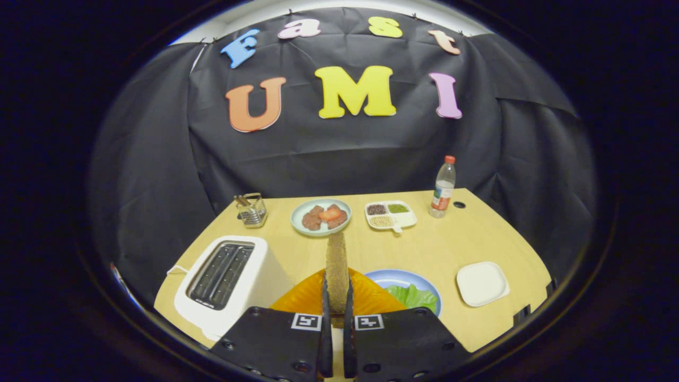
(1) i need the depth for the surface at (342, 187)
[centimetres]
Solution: Approximately 83.0 cm.
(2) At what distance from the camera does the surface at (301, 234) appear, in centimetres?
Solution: Approximately 49.4 cm.
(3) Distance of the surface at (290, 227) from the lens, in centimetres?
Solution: Approximately 52.8 cm.
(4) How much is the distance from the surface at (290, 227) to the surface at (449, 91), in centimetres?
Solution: Approximately 104.7 cm.
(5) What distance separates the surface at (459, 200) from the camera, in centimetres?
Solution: Approximately 62.4 cm.
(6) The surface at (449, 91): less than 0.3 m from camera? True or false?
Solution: False.
